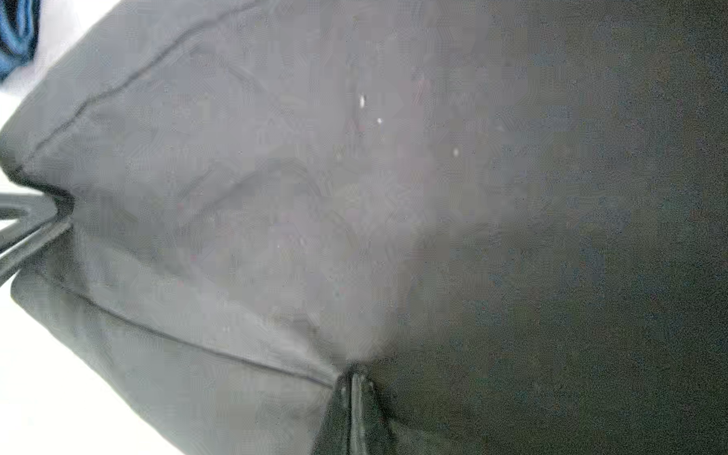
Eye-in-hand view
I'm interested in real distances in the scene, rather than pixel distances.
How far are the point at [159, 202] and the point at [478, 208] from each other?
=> approx. 148 mm
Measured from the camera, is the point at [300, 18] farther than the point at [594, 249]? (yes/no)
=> yes
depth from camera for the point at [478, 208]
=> approx. 83 mm
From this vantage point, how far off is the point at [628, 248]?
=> approx. 73 mm
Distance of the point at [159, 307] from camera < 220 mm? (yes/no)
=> yes
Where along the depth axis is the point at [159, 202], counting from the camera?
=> approx. 137 mm
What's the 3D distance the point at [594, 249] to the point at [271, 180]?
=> approx. 108 mm
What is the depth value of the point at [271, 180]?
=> approx. 108 mm
